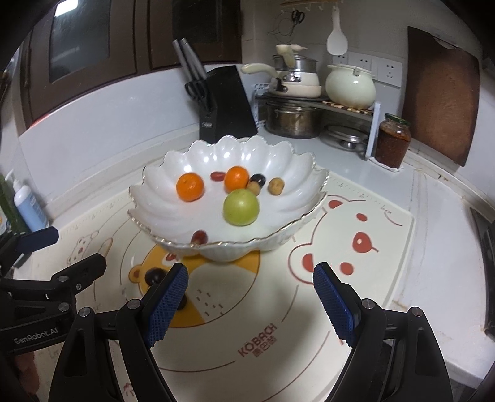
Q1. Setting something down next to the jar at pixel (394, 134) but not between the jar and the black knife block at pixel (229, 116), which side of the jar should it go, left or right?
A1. right

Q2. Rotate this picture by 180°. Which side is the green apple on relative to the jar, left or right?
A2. right

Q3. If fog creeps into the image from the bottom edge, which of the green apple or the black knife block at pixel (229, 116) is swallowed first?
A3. the green apple

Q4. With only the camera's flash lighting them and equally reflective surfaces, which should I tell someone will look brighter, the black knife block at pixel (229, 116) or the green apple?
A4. the green apple

